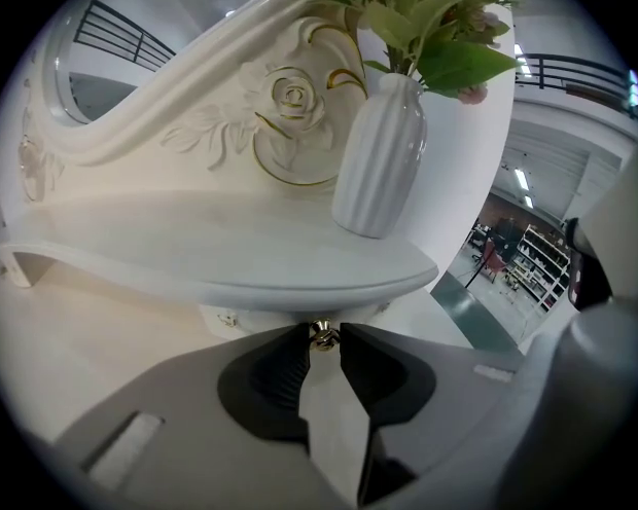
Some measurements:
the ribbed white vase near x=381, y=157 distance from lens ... 88 millimeters.
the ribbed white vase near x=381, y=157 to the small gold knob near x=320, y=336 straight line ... 125 millimeters.
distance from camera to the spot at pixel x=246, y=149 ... 125 millimeters.
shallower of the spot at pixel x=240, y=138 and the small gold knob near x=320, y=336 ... The small gold knob near x=320, y=336.
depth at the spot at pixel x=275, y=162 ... 138 millimeters.
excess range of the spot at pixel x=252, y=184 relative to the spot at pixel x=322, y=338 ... 49 millimeters.
